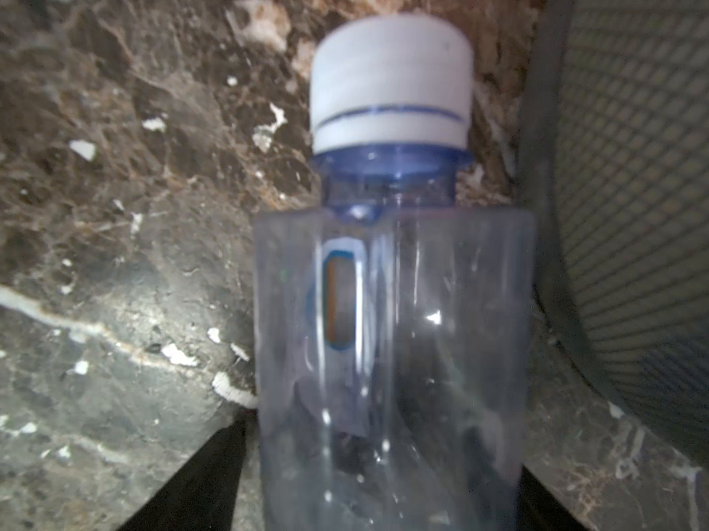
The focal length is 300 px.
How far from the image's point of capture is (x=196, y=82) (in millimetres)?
83

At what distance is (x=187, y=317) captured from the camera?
90 millimetres

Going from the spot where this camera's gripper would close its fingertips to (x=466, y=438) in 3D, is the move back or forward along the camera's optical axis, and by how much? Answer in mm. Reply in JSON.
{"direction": "back", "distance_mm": 37}

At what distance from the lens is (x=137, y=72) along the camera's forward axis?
8.1 centimetres

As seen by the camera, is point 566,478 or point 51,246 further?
point 566,478

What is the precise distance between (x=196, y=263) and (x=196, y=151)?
0.030 m

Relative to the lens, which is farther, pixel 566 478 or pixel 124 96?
pixel 566 478

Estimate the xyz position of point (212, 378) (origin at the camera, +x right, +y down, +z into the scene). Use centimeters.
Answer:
(-4.5, 3.4, 9.3)

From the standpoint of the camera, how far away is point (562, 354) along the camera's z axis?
10.7 cm

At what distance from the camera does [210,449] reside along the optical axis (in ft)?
0.258

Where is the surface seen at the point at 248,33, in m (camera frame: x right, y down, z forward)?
(-0.029, -0.060, 0.084)

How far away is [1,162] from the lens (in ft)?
0.263

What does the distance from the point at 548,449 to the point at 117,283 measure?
0.157 metres

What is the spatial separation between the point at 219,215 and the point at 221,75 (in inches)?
1.42

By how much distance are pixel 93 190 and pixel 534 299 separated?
14.0 cm

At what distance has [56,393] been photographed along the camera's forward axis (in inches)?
3.48

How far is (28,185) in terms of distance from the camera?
81 mm

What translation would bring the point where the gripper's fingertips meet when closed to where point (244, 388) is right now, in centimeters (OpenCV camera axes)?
(-3.3, -1.6, 0.2)

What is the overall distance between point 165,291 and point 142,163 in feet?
0.115

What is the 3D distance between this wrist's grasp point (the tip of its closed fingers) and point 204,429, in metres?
0.047

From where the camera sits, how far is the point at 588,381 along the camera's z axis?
4.19 inches

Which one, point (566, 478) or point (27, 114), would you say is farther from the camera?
point (566, 478)

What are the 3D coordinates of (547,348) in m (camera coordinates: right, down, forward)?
(0.068, 0.028, 0.105)

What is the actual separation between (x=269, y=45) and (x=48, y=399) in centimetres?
11.9

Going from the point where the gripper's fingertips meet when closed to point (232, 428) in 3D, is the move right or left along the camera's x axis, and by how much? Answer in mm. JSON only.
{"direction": "left", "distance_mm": 35}
